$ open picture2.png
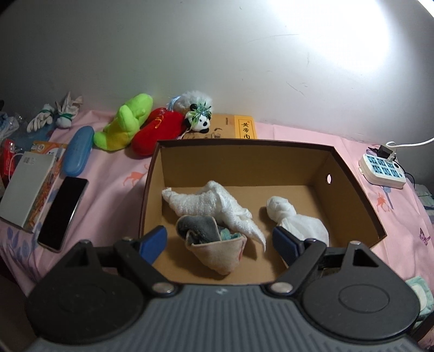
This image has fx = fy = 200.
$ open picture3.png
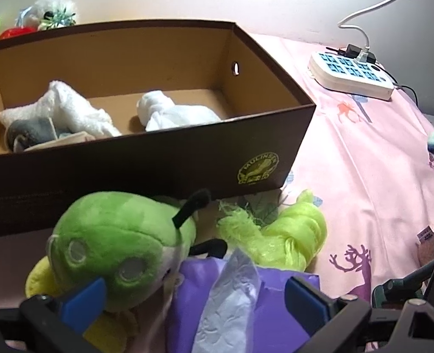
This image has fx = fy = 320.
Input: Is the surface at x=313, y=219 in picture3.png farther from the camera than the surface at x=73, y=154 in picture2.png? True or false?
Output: False.
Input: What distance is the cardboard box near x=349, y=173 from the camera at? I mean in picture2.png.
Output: Approximately 31.0 cm.
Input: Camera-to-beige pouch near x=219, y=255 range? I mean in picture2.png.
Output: Approximately 26.1 cm.
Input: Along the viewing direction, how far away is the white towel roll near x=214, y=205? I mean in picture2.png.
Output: Approximately 29.9 cm.
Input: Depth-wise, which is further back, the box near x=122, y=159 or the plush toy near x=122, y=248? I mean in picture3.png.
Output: The box.
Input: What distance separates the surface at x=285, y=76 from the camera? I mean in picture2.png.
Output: Approximately 48.5 cm.
